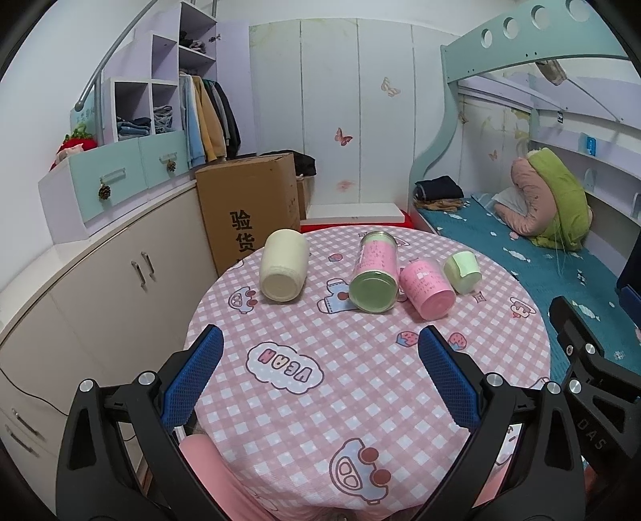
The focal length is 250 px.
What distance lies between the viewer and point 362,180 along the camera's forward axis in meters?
1.697

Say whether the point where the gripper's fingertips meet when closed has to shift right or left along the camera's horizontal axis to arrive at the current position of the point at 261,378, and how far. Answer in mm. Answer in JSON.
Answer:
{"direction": "left", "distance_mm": 66}

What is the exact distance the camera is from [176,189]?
97.2cm

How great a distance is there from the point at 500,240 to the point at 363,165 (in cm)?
103.9

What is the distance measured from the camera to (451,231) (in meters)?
1.196

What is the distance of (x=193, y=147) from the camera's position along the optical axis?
42.11 inches

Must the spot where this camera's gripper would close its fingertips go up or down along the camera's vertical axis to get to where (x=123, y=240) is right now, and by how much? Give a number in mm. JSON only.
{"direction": "up", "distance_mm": 95}

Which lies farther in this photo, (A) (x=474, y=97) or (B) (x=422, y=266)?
(A) (x=474, y=97)

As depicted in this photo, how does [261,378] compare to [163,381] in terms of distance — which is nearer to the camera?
[163,381]

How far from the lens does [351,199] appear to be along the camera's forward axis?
176.9 centimetres

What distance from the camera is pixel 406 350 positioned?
0.879ft

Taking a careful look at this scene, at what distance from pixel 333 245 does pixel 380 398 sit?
13.78 inches

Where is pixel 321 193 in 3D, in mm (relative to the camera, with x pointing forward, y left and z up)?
(1758, -7, 473)

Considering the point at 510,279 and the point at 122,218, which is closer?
the point at 510,279

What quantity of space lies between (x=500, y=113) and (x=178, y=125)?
87.85 inches

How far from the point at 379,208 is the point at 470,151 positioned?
88.2cm

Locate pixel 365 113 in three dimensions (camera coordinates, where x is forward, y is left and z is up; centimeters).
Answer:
(145.8, -30.2, 98.7)

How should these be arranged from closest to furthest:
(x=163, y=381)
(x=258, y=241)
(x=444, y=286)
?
(x=163, y=381)
(x=444, y=286)
(x=258, y=241)

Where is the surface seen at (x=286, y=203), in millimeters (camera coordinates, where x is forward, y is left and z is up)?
(1102, 159, 251)

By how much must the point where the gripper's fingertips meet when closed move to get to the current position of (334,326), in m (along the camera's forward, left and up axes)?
(0.184, -0.018, -0.054)

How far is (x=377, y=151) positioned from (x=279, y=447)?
5.718 ft

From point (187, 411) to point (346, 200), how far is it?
1790 millimetres

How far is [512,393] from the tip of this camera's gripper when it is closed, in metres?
0.100

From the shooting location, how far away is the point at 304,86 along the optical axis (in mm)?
1379

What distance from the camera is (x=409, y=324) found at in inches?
11.99

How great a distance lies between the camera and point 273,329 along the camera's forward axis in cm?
31.4

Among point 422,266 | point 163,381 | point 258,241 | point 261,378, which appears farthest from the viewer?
point 258,241
